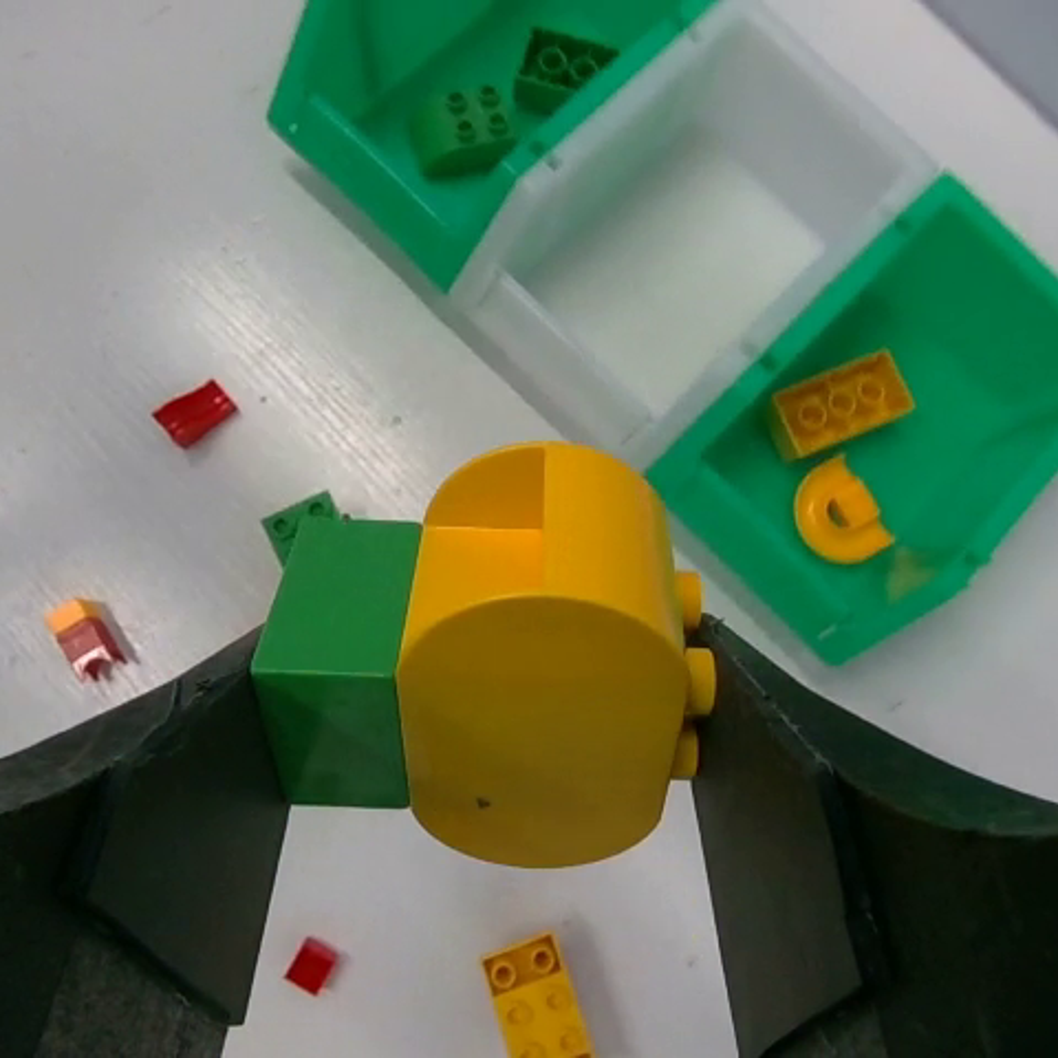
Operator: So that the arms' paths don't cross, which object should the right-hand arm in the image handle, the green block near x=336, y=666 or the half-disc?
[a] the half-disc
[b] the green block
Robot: a
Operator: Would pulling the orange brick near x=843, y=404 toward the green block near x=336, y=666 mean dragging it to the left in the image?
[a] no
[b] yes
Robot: b
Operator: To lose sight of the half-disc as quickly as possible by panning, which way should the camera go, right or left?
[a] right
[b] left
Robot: b
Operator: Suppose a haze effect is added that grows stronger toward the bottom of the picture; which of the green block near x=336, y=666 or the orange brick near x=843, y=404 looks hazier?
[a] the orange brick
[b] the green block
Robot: b
